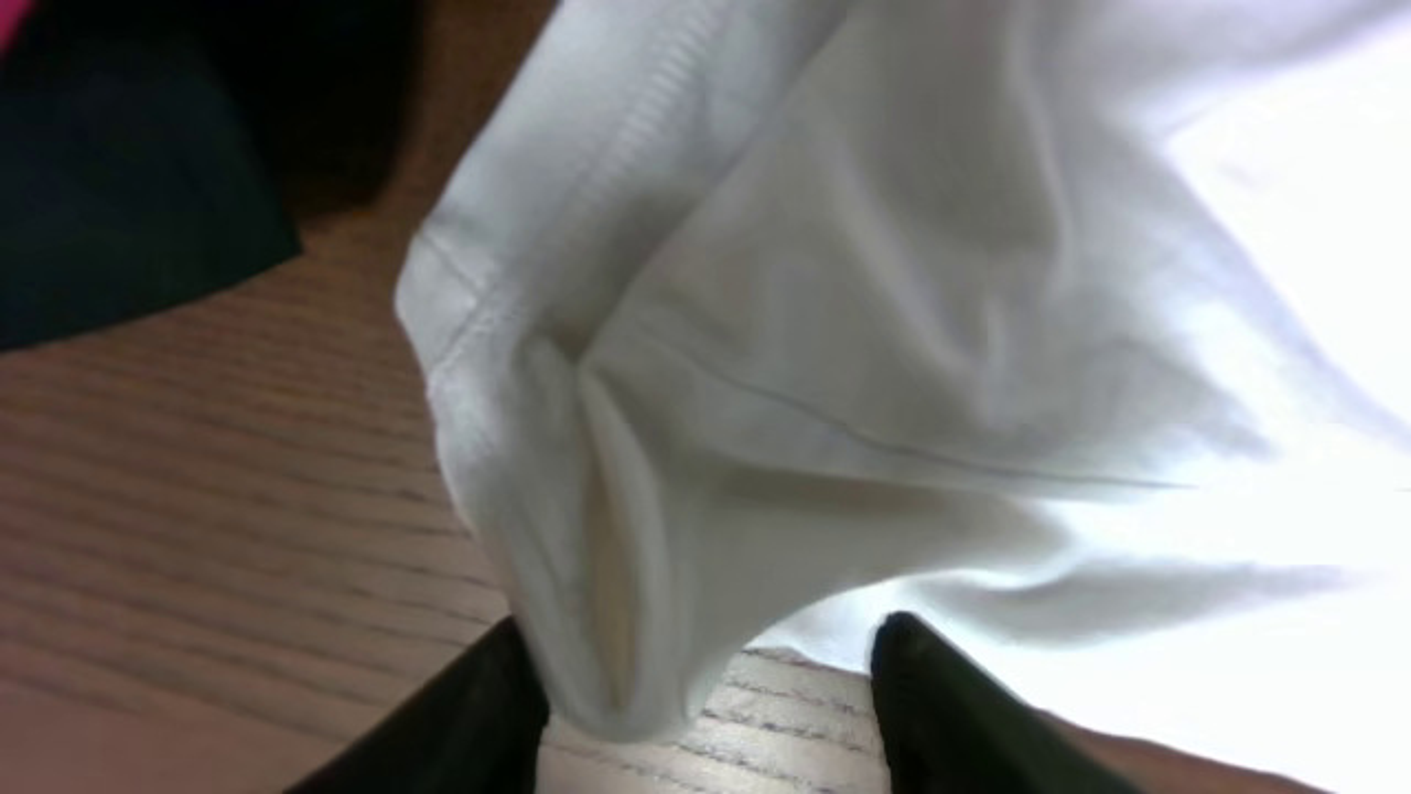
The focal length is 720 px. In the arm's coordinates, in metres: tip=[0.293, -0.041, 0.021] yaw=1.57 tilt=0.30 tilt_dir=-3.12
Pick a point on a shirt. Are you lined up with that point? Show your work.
Shirt: at (607, 596)
Spot straight below the gripper: (704, 585)
Gap right in the picture: about -0.016 m
Gap up in the picture: about -0.001 m
Picture right, in the arm's axes = (cos(yaw), sin(yaw)) = (cos(1.57), sin(1.57)) = (0.001, 1.000)
Picture up, in the arm's axes = (-sin(yaw), cos(yaw)) = (-1.000, 0.001)
Move = gap right * picture right + gap up * picture up = -0.016 * (0.001, 1.000) + (-0.001) * (-1.000, 0.001) = (0.001, -0.016) m
New position = tip + move = (0.293, -0.041) + (0.001, -0.016) = (0.294, -0.057) m
Distance to move = sqrt(0.001^2 + (-0.016)^2) = 0.016 m
Lined up (within 0.02 m)? 0.016 < 0.02, so yes
